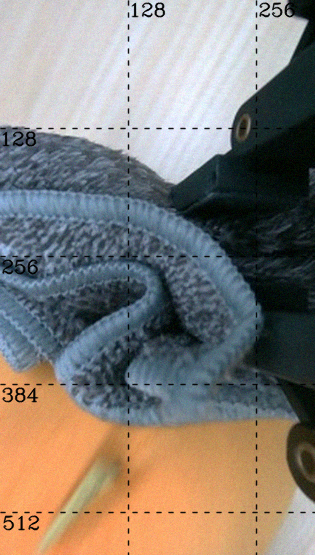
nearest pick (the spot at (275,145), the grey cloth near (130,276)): the spot at (275,145)
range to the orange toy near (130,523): 17.2 cm
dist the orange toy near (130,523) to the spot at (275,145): 19.2 cm
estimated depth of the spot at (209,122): 17.6 cm
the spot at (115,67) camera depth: 20.0 cm
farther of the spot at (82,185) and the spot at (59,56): the spot at (59,56)
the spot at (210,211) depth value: 8.6 cm
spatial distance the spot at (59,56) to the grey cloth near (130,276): 19.9 cm
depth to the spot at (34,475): 19.3 cm
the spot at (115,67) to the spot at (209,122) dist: 7.2 cm
